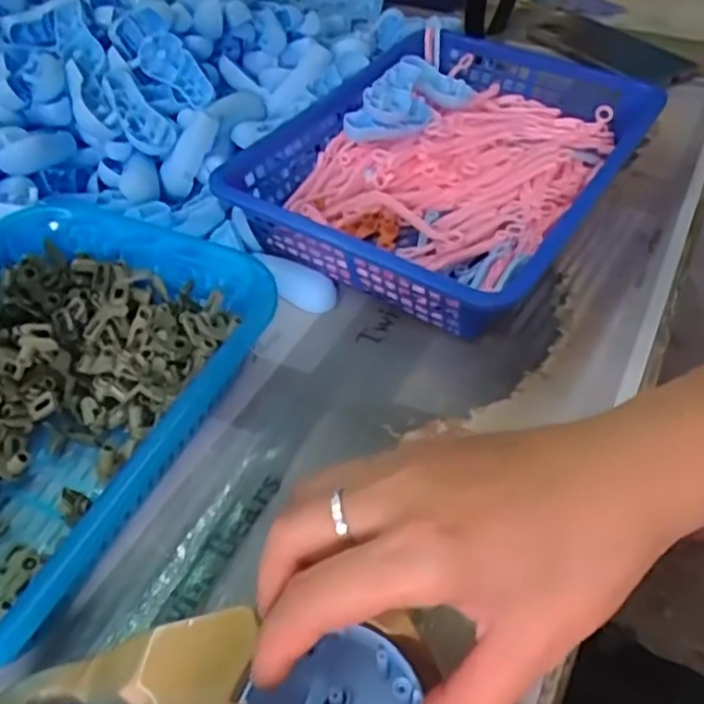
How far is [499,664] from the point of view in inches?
8.59

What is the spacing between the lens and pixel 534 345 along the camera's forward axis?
16.92 inches

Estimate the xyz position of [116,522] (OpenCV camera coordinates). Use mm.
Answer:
(-111, 80, 326)

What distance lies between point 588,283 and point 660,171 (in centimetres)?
15.4

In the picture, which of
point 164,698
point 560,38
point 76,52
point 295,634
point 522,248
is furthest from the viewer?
point 560,38

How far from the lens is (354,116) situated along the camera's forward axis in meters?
0.51

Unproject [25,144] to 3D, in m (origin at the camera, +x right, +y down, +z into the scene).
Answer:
(-0.212, -0.134, 0.452)

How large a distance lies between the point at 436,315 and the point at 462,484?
214 mm

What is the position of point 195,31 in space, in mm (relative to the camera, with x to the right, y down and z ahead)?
(-122, -251, 545)

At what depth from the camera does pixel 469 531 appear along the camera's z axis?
0.680 feet

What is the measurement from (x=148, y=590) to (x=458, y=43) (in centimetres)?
49.4

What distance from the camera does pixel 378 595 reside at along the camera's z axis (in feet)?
0.69

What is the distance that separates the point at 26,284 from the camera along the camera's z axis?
39.5 cm

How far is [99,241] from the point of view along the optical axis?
1.405ft

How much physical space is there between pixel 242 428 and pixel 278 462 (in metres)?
0.03

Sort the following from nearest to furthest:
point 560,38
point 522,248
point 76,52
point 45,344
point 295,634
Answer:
point 295,634, point 45,344, point 522,248, point 76,52, point 560,38

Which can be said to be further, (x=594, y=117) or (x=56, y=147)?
(x=594, y=117)

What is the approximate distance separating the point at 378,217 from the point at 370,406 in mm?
160

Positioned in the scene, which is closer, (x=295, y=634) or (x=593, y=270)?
(x=295, y=634)

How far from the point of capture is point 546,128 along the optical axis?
550 millimetres

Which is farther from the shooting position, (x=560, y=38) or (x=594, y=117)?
(x=560, y=38)

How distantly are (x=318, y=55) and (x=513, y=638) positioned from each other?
0.46 m

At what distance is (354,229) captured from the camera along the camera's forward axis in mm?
493
